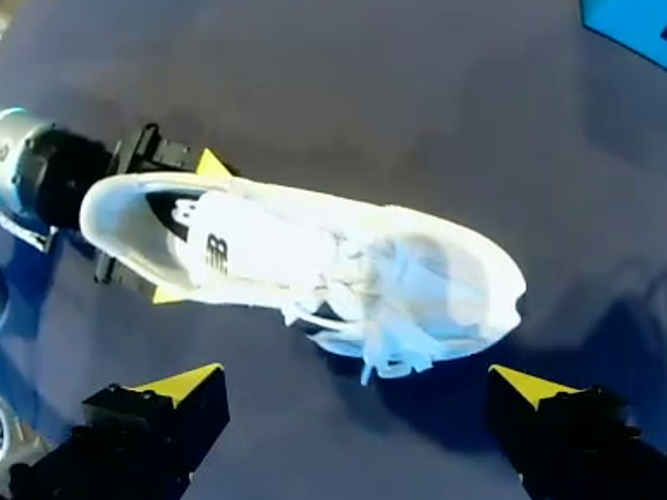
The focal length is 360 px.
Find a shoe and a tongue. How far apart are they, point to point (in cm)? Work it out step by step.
Shoe: at (399, 289), depth ≈ 19.2 cm
Tongue: at (239, 239), depth ≈ 18.0 cm
Difference across the image ≈ 8.7 cm
Depth difference = 19.2 − 18.0 = 1.2 cm
Straight-line distance = √(difference across the image² + depth difference²) = √(8.7² + 1.2²) = 8.8 cm
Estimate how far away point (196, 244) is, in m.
0.176
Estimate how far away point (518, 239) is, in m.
0.268
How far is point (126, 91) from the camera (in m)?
0.310
